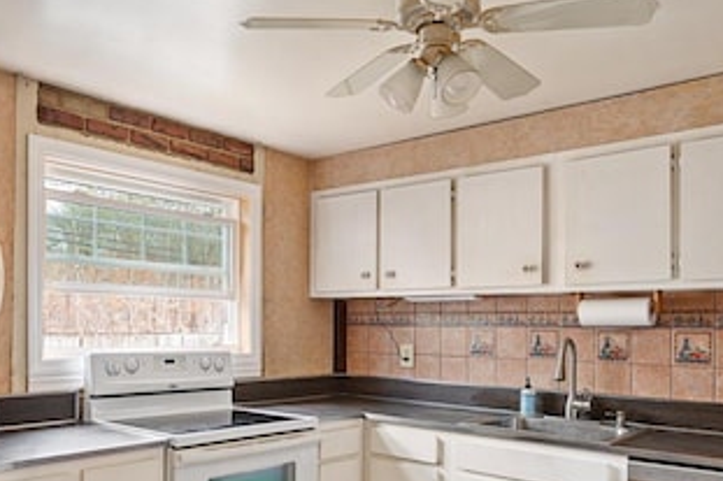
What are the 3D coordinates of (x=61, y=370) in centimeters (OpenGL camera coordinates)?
(-126, -54, -275)

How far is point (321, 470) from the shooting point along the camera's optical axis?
3008 millimetres

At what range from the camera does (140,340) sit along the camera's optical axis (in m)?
3.17

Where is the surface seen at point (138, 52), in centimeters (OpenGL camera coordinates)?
(-81, 67, -254)

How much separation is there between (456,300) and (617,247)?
98 cm

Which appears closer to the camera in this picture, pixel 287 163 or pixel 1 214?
pixel 1 214

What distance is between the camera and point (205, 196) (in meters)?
3.53

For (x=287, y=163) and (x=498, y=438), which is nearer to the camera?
(x=498, y=438)

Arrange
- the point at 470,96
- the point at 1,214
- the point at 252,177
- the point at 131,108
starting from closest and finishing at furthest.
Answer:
1. the point at 470,96
2. the point at 1,214
3. the point at 131,108
4. the point at 252,177

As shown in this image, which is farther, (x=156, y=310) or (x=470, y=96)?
(x=156, y=310)

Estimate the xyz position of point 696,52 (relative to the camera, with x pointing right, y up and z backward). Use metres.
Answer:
(1.18, 0.65, -2.69)

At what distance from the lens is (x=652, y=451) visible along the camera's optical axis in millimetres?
2457

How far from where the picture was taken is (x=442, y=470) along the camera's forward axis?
2.98 meters

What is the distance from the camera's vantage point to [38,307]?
2703 mm

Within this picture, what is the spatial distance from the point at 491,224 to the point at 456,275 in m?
0.29

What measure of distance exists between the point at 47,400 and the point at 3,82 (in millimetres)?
1271

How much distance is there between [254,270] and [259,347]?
16.3 inches

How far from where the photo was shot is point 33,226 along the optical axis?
107 inches

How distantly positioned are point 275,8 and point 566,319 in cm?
198

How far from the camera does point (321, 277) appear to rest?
393 cm

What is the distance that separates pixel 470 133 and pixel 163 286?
5.56 feet

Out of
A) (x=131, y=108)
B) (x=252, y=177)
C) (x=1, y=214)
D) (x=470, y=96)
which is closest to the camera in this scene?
(x=470, y=96)

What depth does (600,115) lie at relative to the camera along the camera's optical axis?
3.19 m
